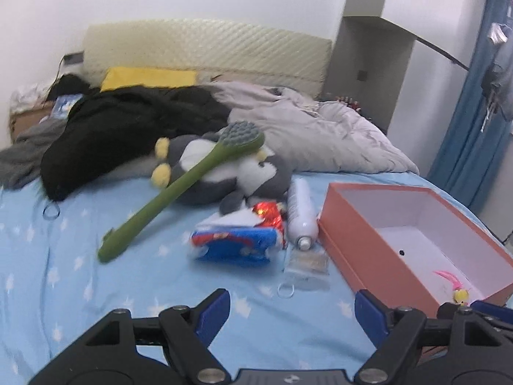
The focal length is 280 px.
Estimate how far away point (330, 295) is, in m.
0.454
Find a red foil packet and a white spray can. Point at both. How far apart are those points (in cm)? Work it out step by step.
Red foil packet: pixel (268, 211), depth ≈ 56.2 cm
White spray can: pixel (302, 226), depth ≈ 53.0 cm
Difference in the image plane ≈ 7.7 cm
Depth difference = 56.2 − 53.0 = 3.2 cm
Total distance = √(difference in the image plane² + depth difference²) = √(7.7² + 3.2²) = 8.3 cm
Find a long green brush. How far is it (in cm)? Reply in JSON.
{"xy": [241, 138], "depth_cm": 57.6}
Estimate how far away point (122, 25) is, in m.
1.178
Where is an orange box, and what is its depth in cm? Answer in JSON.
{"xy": [366, 222], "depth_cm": 43.4}
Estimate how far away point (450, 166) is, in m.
2.284
